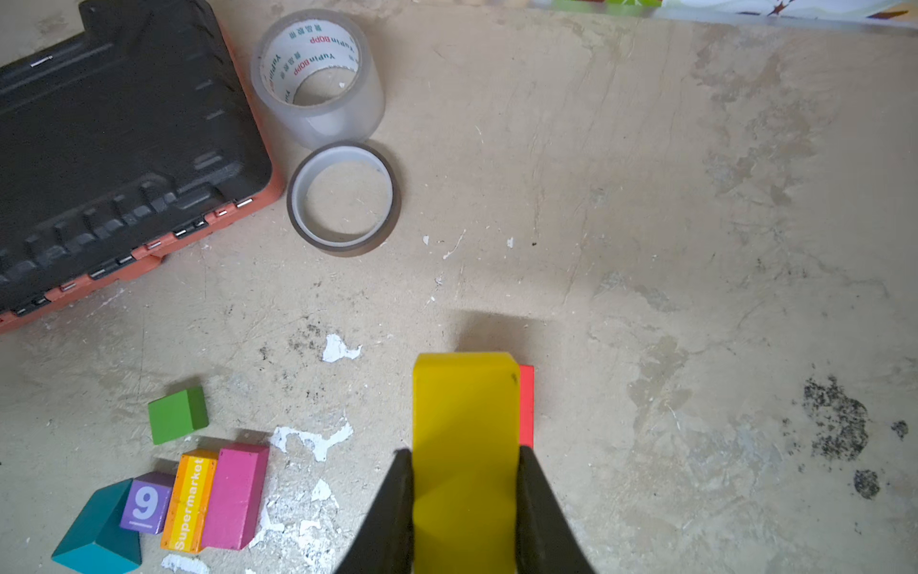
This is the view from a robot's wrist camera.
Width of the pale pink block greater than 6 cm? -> no
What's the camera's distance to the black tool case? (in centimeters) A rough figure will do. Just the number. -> 23
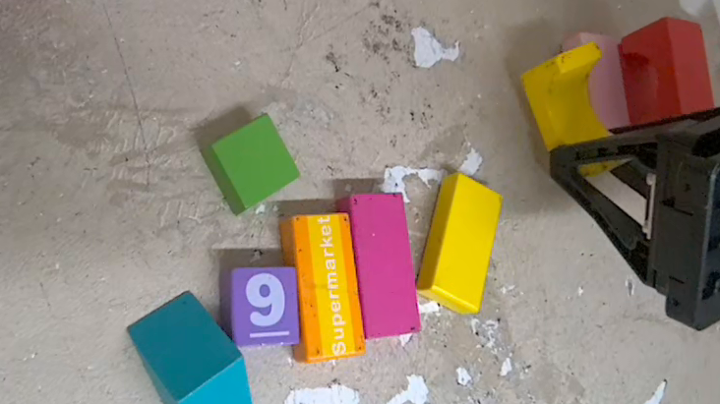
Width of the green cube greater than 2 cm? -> yes
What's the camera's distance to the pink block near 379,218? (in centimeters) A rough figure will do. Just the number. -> 30
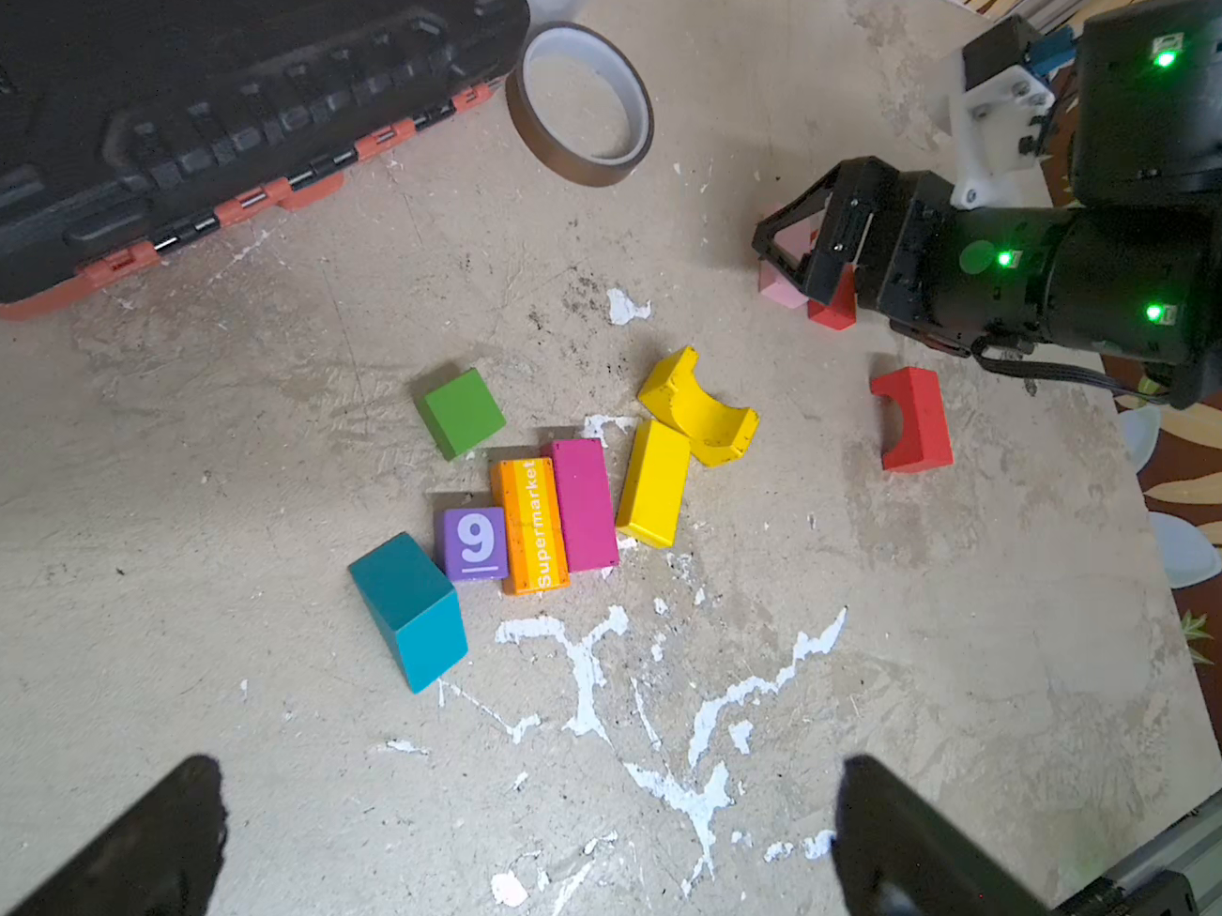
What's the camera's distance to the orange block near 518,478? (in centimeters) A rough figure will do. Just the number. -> 30
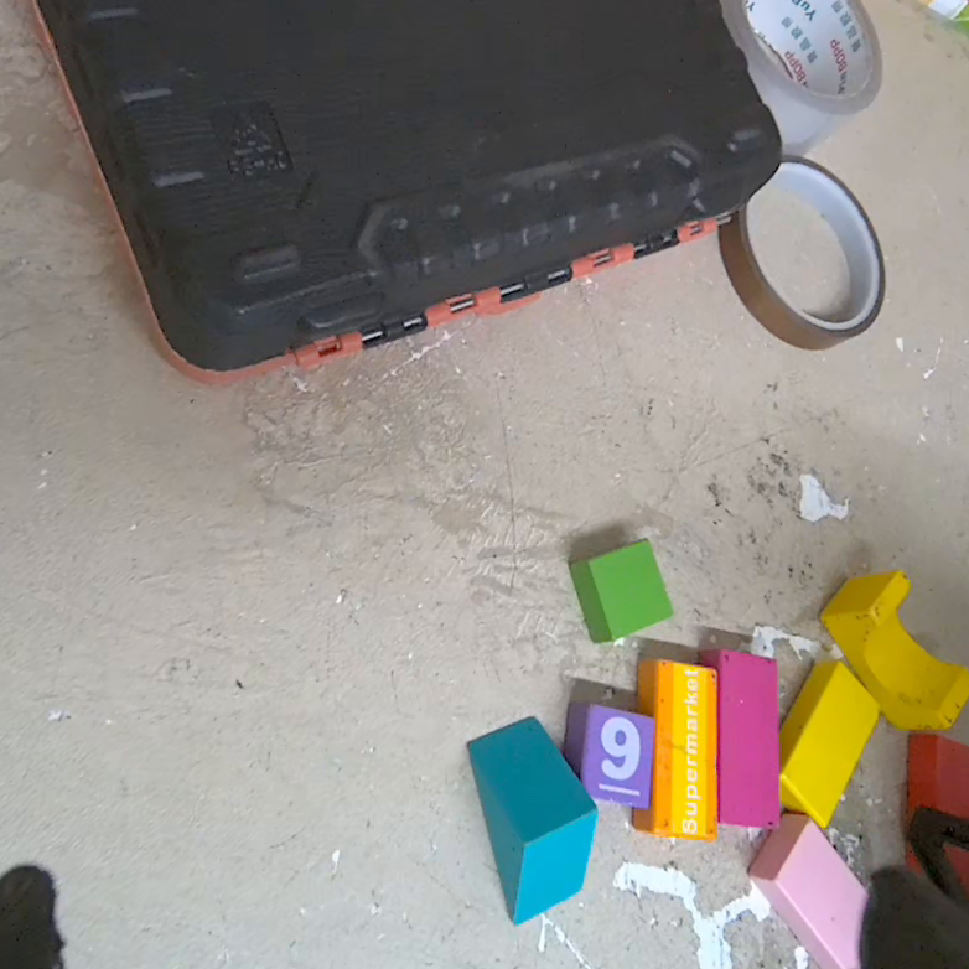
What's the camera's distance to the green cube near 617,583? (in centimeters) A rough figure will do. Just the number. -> 32
